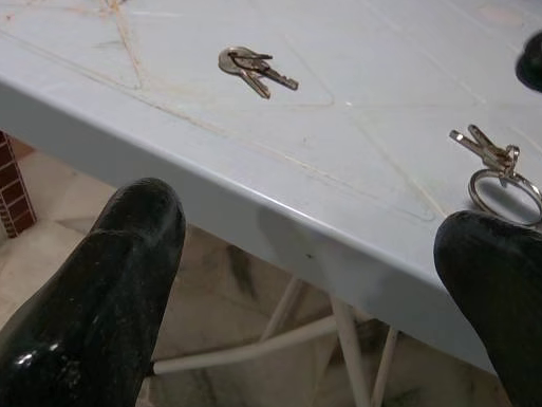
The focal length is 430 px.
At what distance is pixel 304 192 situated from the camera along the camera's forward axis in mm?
199

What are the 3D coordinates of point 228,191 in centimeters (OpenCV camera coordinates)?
(-1.9, -0.6, 19.6)

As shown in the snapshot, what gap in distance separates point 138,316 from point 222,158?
13.9cm

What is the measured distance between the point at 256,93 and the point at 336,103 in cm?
4.9

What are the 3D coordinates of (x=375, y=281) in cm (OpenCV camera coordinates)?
(4.6, 3.4, 18.8)

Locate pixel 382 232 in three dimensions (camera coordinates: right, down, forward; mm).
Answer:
(50, 12, 189)

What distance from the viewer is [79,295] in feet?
0.204

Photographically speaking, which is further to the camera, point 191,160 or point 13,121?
point 13,121

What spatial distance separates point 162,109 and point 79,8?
120 millimetres

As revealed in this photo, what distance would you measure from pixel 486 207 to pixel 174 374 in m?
0.770

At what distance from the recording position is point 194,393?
0.831 metres

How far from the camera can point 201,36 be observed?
284 mm

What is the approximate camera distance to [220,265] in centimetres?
98.1

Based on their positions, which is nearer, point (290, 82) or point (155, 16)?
point (290, 82)

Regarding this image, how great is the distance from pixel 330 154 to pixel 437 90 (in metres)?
0.123

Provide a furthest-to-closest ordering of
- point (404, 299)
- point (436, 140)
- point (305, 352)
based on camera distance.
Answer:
point (305, 352), point (436, 140), point (404, 299)

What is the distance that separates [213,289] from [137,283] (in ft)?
2.924

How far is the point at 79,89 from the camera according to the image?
22.4 cm

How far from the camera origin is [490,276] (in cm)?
8.0

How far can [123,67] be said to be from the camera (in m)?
0.244

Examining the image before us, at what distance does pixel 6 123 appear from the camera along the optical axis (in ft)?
0.777

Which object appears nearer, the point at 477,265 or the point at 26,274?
the point at 477,265

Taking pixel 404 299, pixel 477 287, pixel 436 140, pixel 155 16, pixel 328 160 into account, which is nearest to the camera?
pixel 477 287
